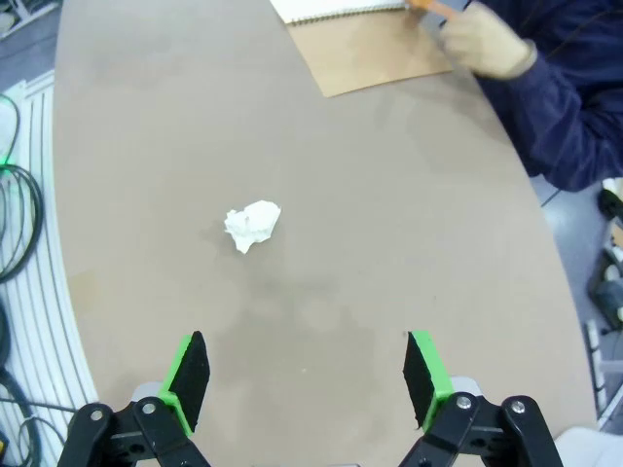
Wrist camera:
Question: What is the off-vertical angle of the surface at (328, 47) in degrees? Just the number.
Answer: 90

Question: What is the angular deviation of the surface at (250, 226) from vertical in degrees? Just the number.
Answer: 79

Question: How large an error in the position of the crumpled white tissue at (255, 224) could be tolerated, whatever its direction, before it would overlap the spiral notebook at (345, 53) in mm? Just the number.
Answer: 157

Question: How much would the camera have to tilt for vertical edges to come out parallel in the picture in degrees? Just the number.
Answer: 75

